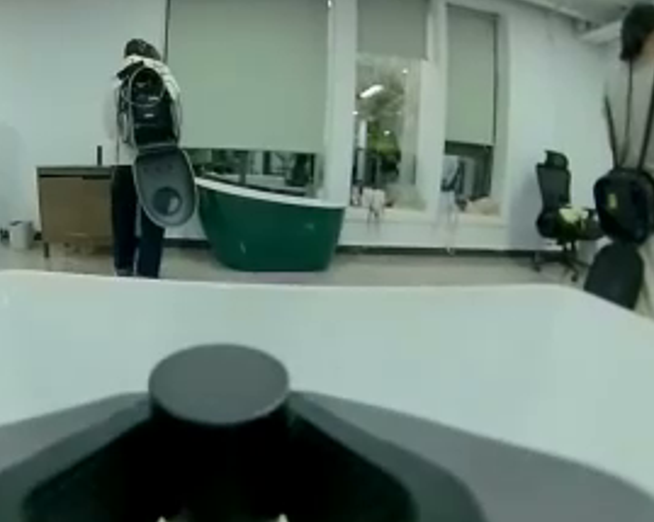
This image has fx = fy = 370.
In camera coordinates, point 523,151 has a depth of 3.68 metres.
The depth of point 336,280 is 2.70 metres.
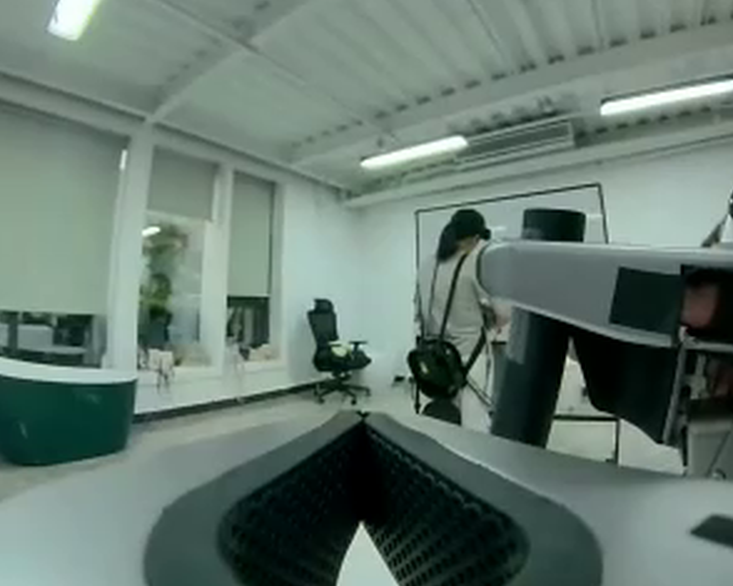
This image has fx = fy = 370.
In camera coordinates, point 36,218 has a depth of 2.33 metres.
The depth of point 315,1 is 1.66 metres.
